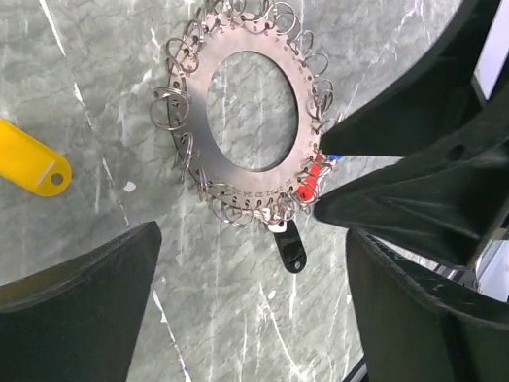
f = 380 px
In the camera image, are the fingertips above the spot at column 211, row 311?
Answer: Yes.
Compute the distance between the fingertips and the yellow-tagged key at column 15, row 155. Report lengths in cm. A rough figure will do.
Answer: 12 cm.
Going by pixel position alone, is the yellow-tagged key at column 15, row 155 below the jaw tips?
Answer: No.
